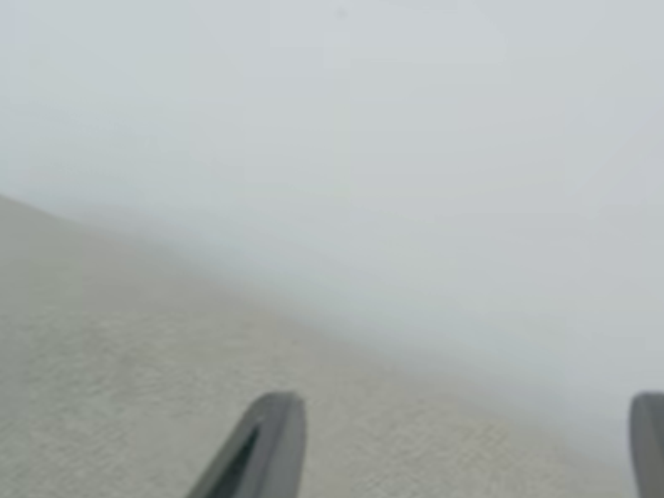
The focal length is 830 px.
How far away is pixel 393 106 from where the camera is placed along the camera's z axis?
0.62 m

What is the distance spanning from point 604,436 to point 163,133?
48.2 cm

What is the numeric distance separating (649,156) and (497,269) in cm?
14.1

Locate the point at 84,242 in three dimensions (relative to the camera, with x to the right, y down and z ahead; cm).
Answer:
(-17.5, -0.2, 62.6)

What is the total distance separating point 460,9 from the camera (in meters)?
0.56

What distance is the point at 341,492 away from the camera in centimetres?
36.2

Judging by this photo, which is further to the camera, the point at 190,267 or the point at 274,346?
the point at 190,267

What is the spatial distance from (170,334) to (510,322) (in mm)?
247

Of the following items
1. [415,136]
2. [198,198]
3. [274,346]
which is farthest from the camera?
[198,198]

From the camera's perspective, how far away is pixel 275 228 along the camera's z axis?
736 mm

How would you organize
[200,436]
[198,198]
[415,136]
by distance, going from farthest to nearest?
[198,198], [415,136], [200,436]

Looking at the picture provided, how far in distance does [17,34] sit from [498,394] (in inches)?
24.26

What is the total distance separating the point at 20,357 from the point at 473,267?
1.018ft

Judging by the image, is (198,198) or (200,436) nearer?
(200,436)

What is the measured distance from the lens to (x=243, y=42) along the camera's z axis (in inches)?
27.68

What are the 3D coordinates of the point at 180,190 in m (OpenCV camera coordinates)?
(-0.139, -0.052, 0.808)

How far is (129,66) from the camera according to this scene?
80.5 centimetres

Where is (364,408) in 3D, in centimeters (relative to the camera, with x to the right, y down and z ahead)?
(1.7, 8.5, 43.5)

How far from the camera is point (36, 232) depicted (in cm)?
63.3

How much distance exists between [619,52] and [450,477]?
28.2cm

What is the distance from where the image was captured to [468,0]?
22.04 inches

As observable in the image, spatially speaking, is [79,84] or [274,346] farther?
[79,84]

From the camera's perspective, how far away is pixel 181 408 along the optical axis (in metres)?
0.42
